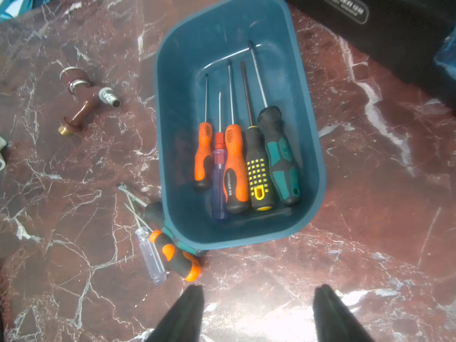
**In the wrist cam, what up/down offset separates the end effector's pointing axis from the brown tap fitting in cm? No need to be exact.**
Up by 5 cm.

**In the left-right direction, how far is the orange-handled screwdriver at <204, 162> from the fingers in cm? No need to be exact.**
Left by 7 cm.

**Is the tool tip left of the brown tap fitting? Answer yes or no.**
No.

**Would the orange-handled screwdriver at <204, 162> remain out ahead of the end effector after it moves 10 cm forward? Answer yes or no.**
Yes.

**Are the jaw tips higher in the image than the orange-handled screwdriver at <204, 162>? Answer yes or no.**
No.

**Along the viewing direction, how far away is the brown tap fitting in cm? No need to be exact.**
35 cm.

